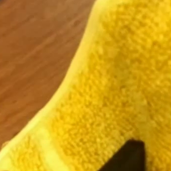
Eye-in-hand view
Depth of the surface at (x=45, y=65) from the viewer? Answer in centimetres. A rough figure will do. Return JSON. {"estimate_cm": 18}
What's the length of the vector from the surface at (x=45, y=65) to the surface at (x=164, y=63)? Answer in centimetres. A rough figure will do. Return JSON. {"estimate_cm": 6}
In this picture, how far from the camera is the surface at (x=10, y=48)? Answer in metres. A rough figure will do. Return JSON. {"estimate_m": 0.19}
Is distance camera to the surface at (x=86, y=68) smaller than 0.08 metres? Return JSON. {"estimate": false}
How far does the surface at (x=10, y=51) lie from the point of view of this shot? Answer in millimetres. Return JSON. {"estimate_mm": 188}
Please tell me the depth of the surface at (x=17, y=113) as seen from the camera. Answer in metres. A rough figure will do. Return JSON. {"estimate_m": 0.19}
